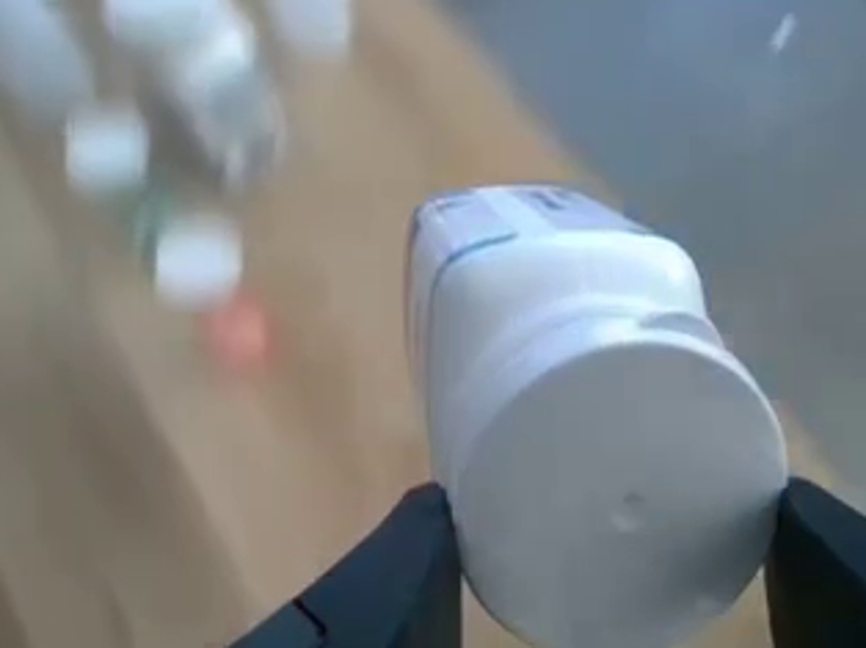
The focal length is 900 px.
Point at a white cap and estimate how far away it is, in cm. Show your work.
Location: (106, 130)
Edges: (67, 151), (147, 151)
Size in the image = 147 - 67 = 80 px
True size ≈ 2.7 cm
Depth = focal length · true size / size in the image = 900 · 2.7 / 80 = 30.4 cm
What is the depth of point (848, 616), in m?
0.08
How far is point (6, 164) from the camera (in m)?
0.55
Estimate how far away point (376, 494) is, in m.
0.32
